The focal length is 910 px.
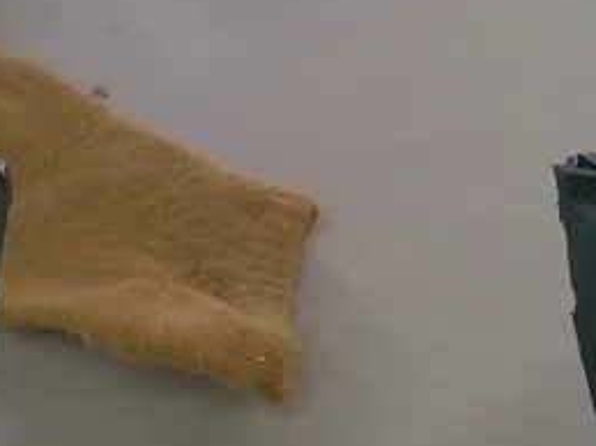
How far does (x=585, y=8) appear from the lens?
1.138 feet

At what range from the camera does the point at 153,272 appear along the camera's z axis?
0.236 meters

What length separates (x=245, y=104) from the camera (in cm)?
29.7

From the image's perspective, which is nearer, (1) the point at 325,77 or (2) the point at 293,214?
(2) the point at 293,214

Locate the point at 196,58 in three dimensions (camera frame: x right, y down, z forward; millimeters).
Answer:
(-35, -58, 314)

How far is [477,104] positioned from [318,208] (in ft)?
0.252

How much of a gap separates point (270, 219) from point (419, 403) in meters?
0.063

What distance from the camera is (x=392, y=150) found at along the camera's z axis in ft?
0.932

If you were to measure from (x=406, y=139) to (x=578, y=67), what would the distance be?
0.246 ft

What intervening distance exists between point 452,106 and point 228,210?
3.57 inches

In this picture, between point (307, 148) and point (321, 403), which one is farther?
point (307, 148)

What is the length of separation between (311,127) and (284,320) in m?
0.085

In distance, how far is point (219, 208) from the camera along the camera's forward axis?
253mm

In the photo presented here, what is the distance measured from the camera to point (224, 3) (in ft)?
1.113

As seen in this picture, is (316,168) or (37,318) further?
(316,168)

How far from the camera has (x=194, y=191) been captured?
10.12 inches

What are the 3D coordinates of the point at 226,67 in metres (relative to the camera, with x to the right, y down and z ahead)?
(-0.024, -0.054, 0.310)

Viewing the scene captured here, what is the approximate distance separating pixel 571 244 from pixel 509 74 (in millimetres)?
224

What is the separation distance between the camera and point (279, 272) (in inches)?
9.34

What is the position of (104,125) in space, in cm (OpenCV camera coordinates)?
(-5.9, -3.0, 27.3)

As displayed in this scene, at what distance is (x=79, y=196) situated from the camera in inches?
10.01
